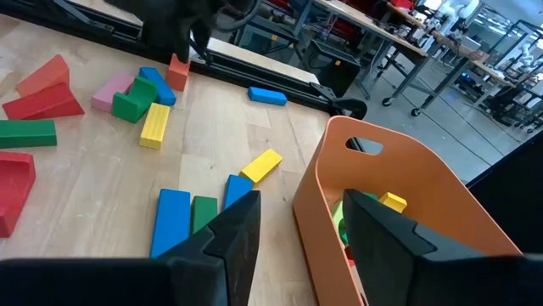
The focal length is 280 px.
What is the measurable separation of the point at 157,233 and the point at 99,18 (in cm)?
38.9

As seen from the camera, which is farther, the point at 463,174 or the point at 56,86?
the point at 463,174

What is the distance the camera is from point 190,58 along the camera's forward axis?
0.465 meters

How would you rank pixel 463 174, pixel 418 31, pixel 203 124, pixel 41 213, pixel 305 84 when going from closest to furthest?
pixel 41 213, pixel 203 124, pixel 305 84, pixel 463 174, pixel 418 31

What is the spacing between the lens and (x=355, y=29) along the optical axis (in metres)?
3.439

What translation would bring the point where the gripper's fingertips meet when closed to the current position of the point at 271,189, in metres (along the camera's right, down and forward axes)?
(-0.012, 0.027, 0.243)

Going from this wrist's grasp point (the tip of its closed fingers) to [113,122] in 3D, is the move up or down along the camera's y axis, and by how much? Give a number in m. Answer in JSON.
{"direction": "up", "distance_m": 0.056}

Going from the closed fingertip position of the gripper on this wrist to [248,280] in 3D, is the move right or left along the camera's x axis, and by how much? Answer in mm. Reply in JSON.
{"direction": "left", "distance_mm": 19}

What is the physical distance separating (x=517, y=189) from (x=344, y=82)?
1.461m

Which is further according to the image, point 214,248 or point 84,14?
point 84,14

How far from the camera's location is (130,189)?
26.9cm

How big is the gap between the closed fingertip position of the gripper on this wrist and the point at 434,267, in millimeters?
60

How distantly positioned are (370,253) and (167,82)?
40.6 cm

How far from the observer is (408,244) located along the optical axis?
6.3 centimetres

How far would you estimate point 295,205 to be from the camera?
33.2 cm

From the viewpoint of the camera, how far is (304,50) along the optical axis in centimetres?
237.9

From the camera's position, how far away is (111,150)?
29.3 cm

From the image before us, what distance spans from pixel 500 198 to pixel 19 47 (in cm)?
154.7

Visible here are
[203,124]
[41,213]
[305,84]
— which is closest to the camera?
[41,213]

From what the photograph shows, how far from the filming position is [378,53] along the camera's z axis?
3.298m

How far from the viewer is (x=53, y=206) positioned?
0.229 m

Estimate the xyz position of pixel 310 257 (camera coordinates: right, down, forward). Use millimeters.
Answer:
(38, 106, 280)

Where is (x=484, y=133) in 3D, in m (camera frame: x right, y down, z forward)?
(3.218, -0.326, 4.163)

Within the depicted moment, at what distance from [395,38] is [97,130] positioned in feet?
10.506

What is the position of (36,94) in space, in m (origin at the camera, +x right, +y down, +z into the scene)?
(-0.249, -0.063, 0.287)

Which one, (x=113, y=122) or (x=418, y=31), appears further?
(x=418, y=31)

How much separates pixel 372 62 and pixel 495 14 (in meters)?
2.824
